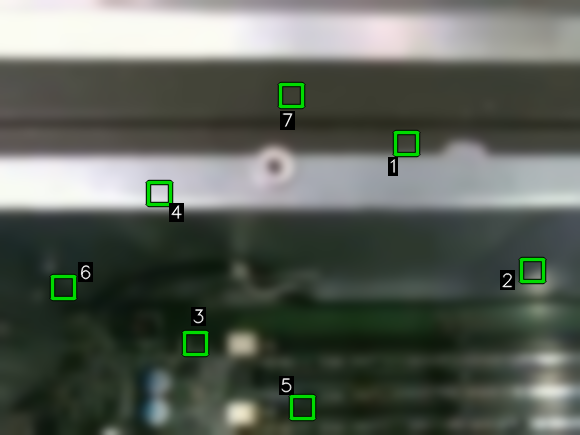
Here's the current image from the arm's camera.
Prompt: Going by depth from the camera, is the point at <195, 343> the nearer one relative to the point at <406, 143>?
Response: No

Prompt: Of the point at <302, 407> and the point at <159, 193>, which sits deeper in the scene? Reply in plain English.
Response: The point at <302, 407>.

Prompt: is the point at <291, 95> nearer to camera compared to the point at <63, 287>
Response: Yes

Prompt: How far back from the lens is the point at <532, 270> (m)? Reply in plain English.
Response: Approximately 0.193 metres.

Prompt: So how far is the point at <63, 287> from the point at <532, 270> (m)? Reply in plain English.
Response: Around 0.126 metres.

